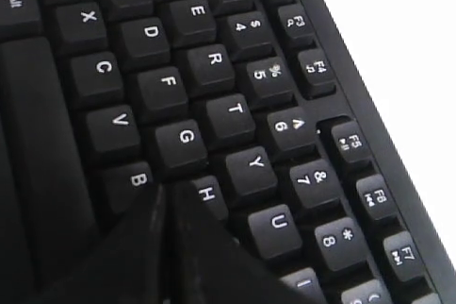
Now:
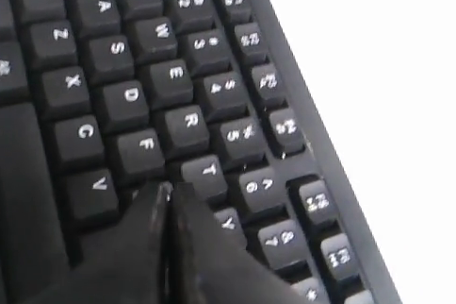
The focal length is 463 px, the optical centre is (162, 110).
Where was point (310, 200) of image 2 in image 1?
[343, 141]
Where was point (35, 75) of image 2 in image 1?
[48, 9]
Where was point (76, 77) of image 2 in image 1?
[92, 13]
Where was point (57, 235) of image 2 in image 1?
[76, 172]
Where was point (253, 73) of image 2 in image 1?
[280, 12]
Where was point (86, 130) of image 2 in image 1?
[104, 66]
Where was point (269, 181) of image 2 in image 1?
[299, 121]
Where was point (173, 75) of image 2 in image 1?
[195, 12]
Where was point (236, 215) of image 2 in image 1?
[264, 154]
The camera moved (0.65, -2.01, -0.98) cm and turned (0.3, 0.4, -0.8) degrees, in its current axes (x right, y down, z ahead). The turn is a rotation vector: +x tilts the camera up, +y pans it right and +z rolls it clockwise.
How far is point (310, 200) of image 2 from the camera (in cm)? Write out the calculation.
Same point in image 1: (343, 141)
Lens distortion: small
With the camera's turn undone = (343, 141) rotated by (-0.3, -0.4, 0.8) degrees = (339, 146)
Disparity in y = 146 - 200 = -54 px
Pixels from centre = 146 - 110 = 36 px
Depth = (focal length · move down - pixels from centre · move ahead) / disparity = (463 · (-2.01) - 36 · (-0.98)) / (-54) = (-930.63 - (-35.28)) / (-54) = -895.35 / (-54) = 16.6 cm
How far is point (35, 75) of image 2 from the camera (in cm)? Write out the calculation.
Same point in image 1: (48, 9)
Lens distortion: small
With the camera's turn undone = (48, 9) rotated by (-0.3, -0.4, 0.8) degrees = (46, 10)
Disparity in y = 10 - 75 = -65 px
Pixels from centre = 10 - 110 = -100 px
Depth = (focal length · move down - pixels from centre · move ahead) / disparity = (463 · (-2.01) - (-100) · (-0.98)) / (-65) = (-930.63 - 98) / (-65) = -1028.63 / (-65) = 15.8 cm
